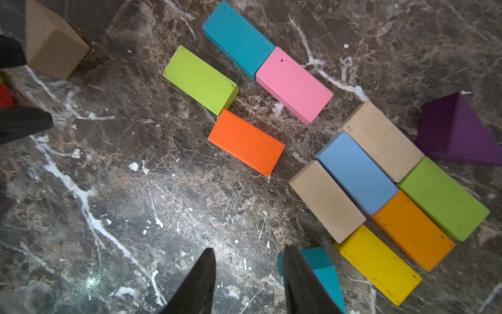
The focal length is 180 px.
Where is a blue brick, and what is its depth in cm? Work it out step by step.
Pixel: (227, 28)
Edges: (211, 15), (263, 62)
Apparent size = √((263 − 211)² + (62 − 15)²) = 70 px
Physical size ≈ 6.0 cm
Depth = focal length × physical size / apparent size = 180 × 6.0 / 70 = 15.4 cm
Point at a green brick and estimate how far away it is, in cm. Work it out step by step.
Pixel: (196, 77)
Edges: (170, 60), (231, 103)
Apparent size = √((231 − 170)² + (103 − 60)²) = 75 px
Physical size ≈ 6.4 cm
Depth = focal length × physical size / apparent size = 180 × 6.4 / 75 = 15.4 cm
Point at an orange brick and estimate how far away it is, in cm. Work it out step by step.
Pixel: (406, 225)
Edges: (398, 245), (427, 217)
Apparent size = √((427 − 398)² + (245 − 217)²) = 40 px
Physical size ≈ 3.0 cm
Depth = focal length × physical size / apparent size = 180 × 3.0 / 40 = 13.5 cm
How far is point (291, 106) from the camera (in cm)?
14.8
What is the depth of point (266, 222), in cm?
16.1
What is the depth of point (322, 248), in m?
0.152
